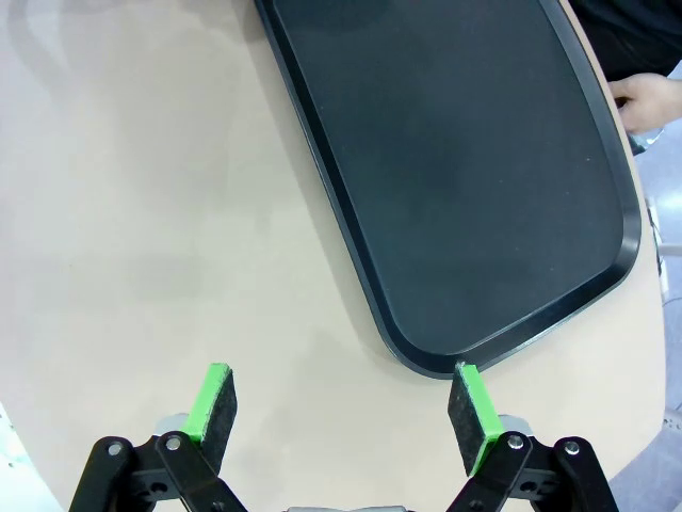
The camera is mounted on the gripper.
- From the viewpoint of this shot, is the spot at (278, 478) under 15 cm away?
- no
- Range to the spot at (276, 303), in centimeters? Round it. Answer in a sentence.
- The picture puts the spot at (276, 303) at a depth of 23 cm.
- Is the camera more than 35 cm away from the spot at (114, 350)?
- no
